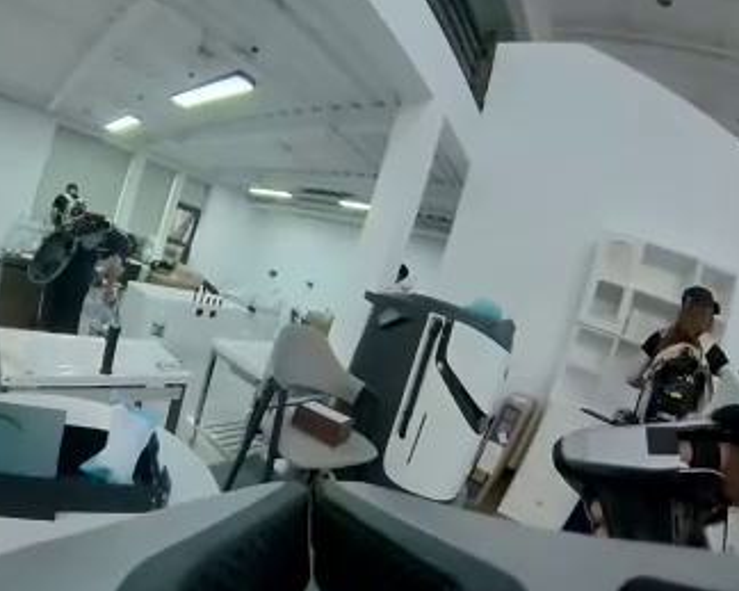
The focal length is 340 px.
- pixel (407, 446) compared to pixel (628, 309), nearer: Pixel (407, 446).
- distance from camera to pixel (475, 39): 3.17 m.
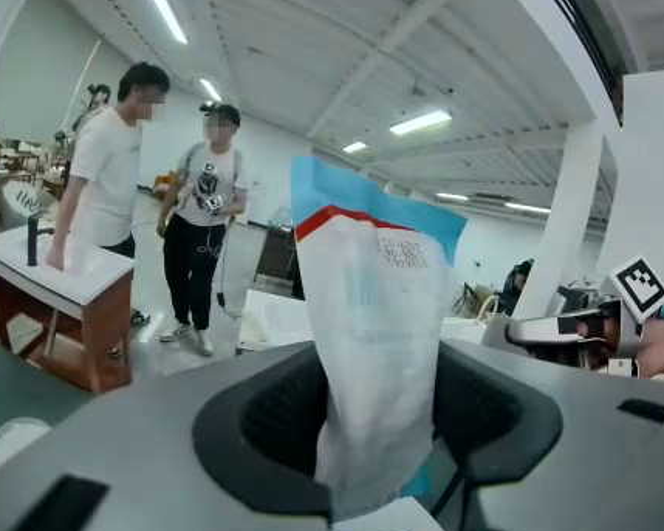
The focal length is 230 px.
- pixel (198, 229) compared to pixel (434, 106), nearer: Pixel (198, 229).
- distance from camera to pixel (240, 180): 1.49 m.
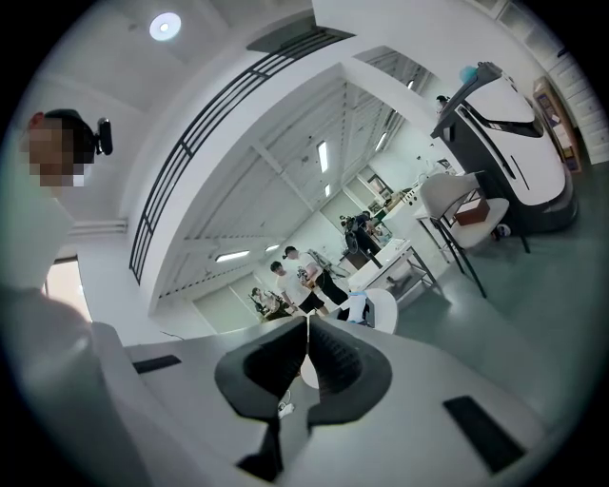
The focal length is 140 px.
- pixel (280, 167) compared to pixel (206, 313), nearer: Pixel (280, 167).
- distance from camera to pixel (403, 157): 4.97 m.
